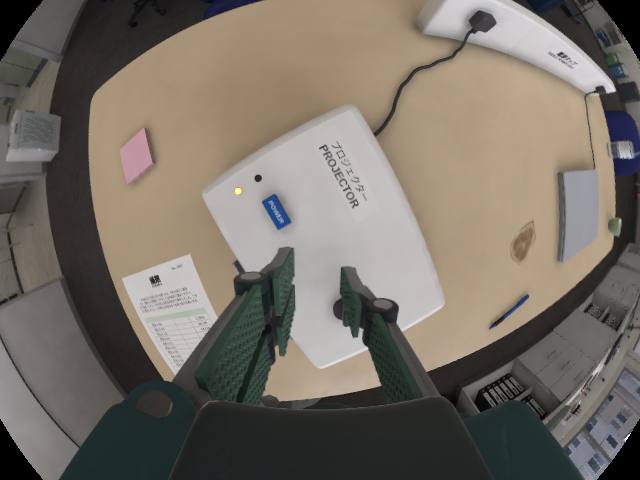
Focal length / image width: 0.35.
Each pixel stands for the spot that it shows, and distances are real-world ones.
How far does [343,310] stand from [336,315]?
16 mm

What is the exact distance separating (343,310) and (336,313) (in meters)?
0.014

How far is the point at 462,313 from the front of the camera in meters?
0.347

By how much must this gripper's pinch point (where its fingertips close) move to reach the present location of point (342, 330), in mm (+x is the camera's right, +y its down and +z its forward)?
(29, 68, 79)

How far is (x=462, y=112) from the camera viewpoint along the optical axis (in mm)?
274

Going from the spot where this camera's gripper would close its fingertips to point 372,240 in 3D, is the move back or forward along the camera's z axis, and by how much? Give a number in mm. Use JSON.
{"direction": "forward", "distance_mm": 57}

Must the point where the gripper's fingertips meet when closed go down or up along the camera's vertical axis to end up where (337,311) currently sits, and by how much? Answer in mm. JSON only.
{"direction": "down", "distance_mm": 39}

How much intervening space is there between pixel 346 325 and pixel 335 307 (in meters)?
0.024

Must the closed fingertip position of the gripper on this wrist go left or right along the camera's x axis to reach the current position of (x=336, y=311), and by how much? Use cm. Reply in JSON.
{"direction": "right", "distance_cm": 2.0}

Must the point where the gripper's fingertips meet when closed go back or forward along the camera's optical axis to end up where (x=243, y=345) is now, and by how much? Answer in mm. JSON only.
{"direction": "back", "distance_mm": 92}

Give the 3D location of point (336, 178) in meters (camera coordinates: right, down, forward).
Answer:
(0.016, -0.062, 0.215)

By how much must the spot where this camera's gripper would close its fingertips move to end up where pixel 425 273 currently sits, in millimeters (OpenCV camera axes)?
(126, -1, 66)

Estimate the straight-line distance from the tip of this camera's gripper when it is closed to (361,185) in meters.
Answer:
0.115

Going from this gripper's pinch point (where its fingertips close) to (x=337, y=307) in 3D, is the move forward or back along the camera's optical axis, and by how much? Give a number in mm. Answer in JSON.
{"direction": "forward", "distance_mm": 66}

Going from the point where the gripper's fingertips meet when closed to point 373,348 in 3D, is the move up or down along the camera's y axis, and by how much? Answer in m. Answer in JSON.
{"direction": "down", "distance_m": 0.019}

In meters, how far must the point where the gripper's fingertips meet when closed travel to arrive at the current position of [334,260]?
0.066

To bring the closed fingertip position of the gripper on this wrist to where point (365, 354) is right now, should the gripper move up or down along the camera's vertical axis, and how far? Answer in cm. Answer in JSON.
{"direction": "down", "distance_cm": 16.7}

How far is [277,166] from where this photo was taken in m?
0.211

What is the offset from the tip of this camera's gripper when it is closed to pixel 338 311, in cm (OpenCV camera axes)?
(2.3, 3.9, 6.7)

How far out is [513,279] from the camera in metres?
0.338
